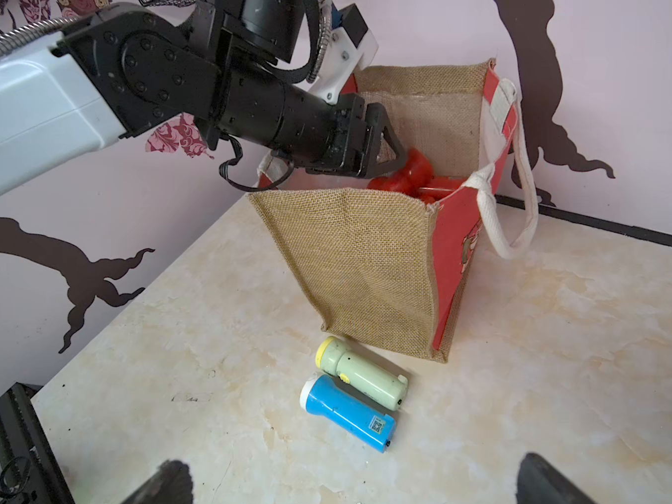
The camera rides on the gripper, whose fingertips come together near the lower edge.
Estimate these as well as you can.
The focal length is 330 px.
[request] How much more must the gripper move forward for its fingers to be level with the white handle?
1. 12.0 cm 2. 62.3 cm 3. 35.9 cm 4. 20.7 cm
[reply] 4. 20.7 cm
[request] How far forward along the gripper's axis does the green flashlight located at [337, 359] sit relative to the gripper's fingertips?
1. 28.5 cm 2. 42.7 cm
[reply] 1. 28.5 cm
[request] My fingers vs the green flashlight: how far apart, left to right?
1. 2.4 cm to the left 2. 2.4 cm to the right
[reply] 1. 2.4 cm to the left
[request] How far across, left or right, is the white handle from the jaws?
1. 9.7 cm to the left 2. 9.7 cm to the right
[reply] 2. 9.7 cm to the right
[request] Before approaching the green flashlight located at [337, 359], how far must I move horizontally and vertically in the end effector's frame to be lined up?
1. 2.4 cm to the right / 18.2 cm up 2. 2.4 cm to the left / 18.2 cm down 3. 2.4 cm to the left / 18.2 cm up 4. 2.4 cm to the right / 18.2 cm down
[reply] 2. 2.4 cm to the left / 18.2 cm down
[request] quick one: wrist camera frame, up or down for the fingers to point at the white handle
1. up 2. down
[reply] 1. up
